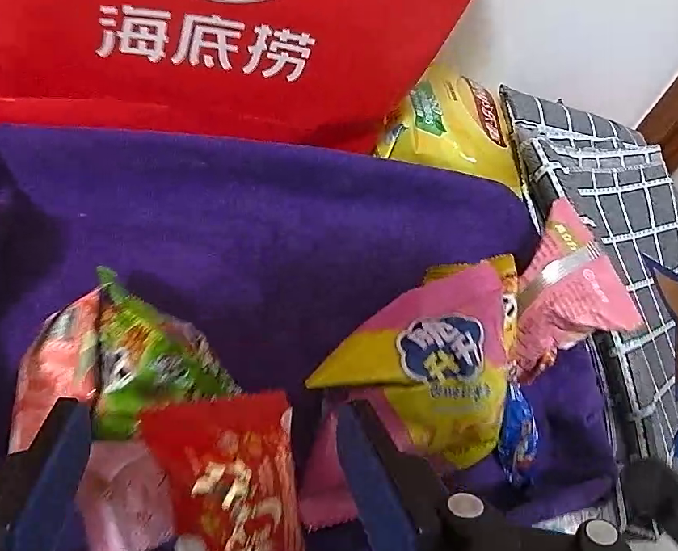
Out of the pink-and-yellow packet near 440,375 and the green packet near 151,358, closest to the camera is the green packet.
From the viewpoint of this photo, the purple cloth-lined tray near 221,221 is 249 mm away.
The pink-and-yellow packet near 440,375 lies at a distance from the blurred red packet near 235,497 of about 87 mm.
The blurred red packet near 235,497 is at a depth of 135 mm.
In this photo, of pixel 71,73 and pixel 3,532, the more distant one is pixel 71,73.
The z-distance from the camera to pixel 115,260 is 214 mm.
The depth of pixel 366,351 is 194 mm.
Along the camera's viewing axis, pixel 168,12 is 176 mm out.
